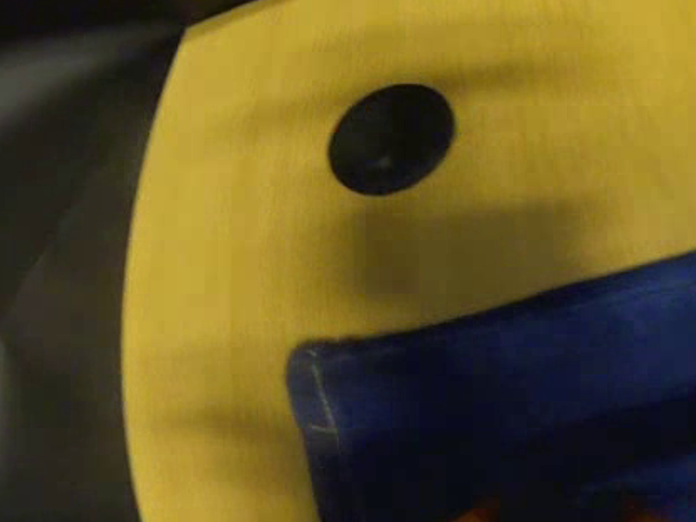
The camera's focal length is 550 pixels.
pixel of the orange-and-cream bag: Not in view.
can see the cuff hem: YES.
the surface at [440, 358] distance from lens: 0.175 m.
